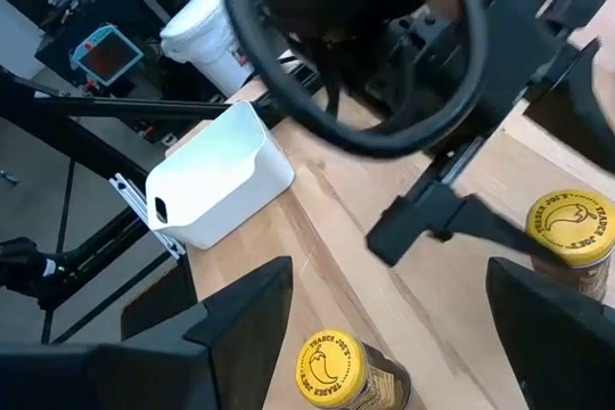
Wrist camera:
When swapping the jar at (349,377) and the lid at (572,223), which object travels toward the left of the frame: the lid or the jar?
the lid
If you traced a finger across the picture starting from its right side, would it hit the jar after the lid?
yes
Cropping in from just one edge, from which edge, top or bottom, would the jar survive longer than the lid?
top
